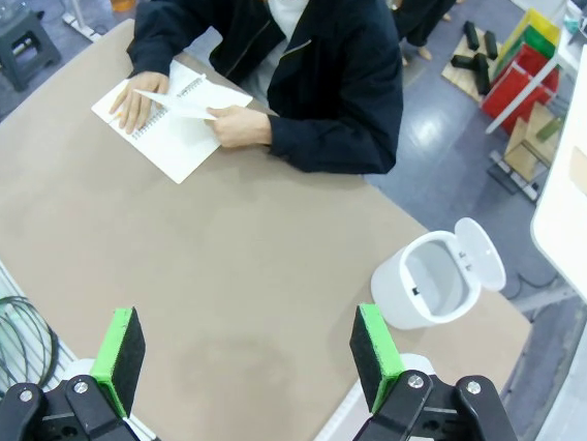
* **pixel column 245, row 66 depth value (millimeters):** 873
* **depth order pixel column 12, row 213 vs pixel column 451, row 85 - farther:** pixel column 451, row 85
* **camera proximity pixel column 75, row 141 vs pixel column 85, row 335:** pixel column 85, row 335
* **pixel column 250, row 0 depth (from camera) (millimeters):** 702
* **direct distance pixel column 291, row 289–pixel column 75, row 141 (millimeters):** 522
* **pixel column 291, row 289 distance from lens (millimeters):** 628
